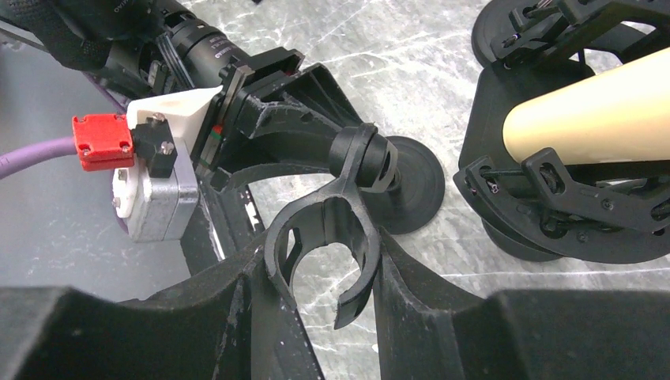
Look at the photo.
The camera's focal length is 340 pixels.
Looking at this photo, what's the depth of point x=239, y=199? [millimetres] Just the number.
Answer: 459
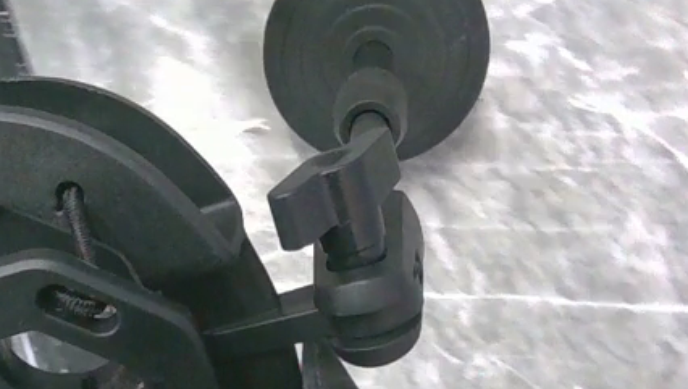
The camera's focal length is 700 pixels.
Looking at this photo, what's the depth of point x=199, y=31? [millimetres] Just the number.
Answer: 438
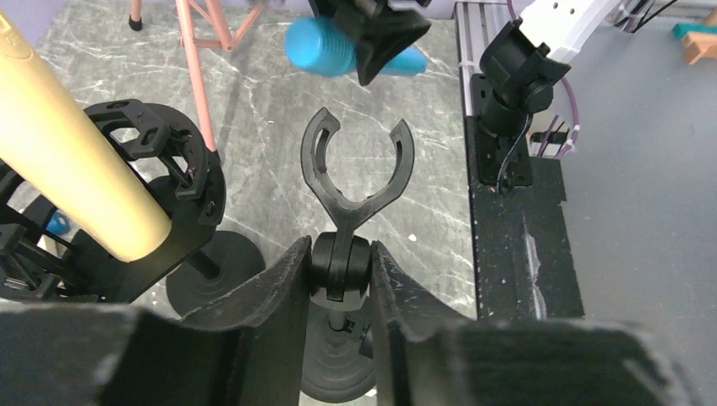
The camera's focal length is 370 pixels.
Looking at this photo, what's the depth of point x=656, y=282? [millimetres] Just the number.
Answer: 421
